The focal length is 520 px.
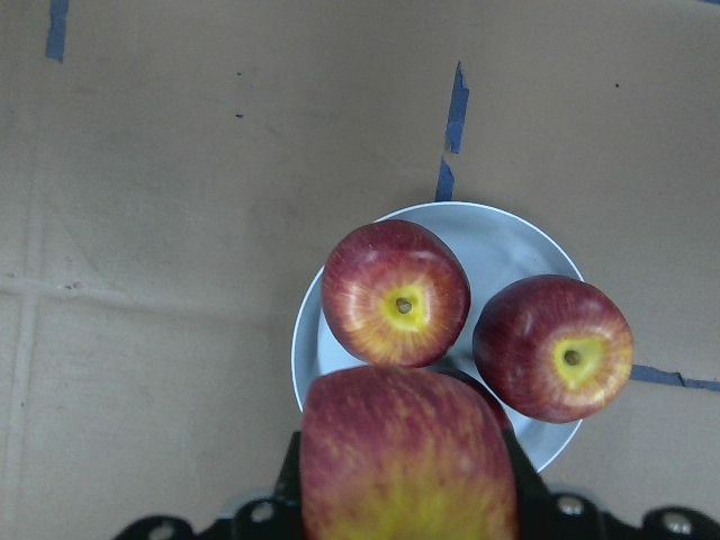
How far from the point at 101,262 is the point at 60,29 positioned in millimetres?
134

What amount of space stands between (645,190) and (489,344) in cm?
14.6

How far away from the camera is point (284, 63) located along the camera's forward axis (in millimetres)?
301

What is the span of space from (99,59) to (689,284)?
14.91 inches

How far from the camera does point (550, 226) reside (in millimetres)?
319

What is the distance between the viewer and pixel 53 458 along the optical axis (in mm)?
320

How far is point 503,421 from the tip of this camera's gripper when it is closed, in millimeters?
119

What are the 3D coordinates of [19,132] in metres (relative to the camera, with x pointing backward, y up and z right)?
(-0.299, 0.080, -0.197)

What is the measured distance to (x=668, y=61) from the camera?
0.31 metres

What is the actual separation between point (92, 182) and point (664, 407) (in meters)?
0.38

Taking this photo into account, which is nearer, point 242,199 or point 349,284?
point 349,284

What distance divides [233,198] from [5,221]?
134 mm

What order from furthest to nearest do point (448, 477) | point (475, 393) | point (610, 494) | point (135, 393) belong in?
point (610, 494) → point (135, 393) → point (475, 393) → point (448, 477)

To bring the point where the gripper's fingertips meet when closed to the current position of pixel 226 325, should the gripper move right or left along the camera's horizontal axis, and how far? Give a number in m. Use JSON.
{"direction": "left", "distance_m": 0.094}

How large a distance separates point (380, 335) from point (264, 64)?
172mm

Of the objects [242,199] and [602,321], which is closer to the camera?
[602,321]

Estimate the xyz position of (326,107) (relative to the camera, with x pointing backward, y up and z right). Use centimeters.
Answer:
(-30.5, 9.6, -2.0)

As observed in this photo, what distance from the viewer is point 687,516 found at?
0.334 feet

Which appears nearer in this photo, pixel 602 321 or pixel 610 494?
pixel 602 321

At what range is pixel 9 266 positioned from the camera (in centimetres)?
30.7

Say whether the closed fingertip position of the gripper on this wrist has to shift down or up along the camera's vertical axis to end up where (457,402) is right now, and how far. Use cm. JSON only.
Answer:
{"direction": "up", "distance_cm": 2.4}

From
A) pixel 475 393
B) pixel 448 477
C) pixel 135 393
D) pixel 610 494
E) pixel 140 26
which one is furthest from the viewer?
pixel 610 494

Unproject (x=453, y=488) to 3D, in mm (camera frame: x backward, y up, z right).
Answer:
(-118, -49, 21)

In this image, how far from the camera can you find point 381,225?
10.34 inches

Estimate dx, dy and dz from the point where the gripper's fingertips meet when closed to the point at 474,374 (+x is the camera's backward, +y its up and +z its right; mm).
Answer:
(-148, -3, 54)

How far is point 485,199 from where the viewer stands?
12.39 inches

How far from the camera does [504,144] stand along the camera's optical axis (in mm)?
312
